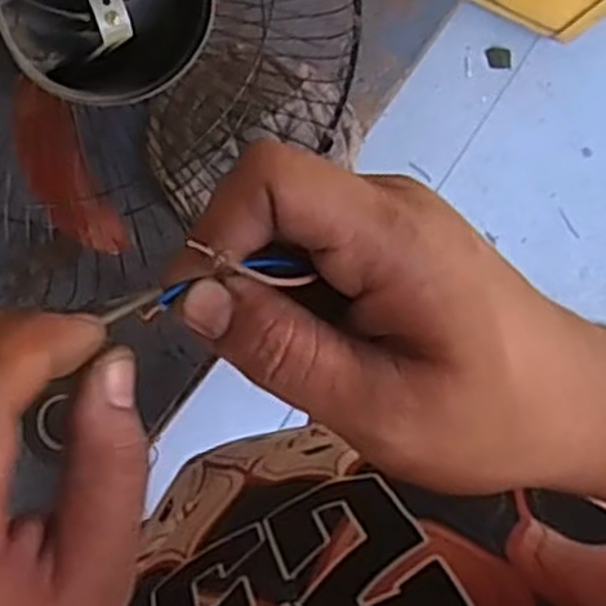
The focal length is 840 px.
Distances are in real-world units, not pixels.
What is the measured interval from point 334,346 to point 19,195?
53.1cm

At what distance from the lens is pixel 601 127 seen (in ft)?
4.90

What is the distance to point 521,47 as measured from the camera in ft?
4.88

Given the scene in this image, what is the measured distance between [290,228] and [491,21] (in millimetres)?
1381

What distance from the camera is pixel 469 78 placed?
145.8 centimetres

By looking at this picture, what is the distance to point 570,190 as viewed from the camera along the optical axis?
58.41 inches

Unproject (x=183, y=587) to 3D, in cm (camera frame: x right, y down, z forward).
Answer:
(-4.9, 10.9, 35.7)

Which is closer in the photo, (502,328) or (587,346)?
(502,328)

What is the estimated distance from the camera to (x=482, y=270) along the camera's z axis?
0.23 meters

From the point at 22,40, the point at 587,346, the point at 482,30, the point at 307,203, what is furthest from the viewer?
the point at 482,30

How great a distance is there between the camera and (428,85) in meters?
1.42

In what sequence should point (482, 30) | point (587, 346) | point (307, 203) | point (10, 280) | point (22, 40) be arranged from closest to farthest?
point (307, 203) < point (587, 346) < point (22, 40) < point (10, 280) < point (482, 30)

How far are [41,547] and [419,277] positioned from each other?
12.1 centimetres

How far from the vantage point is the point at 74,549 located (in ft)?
0.76

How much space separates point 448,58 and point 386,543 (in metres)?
1.25

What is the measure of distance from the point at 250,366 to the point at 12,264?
0.52 metres

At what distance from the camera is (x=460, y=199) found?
56.71 inches

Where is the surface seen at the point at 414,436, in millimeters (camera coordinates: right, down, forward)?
(27, 32, 234)

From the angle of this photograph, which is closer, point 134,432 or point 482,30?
point 134,432

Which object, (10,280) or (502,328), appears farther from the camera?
(10,280)

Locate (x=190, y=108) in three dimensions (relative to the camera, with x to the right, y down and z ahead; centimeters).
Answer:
(-10.1, -17.5, 73.9)

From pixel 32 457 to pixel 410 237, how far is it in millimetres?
560

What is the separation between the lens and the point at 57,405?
2.372ft
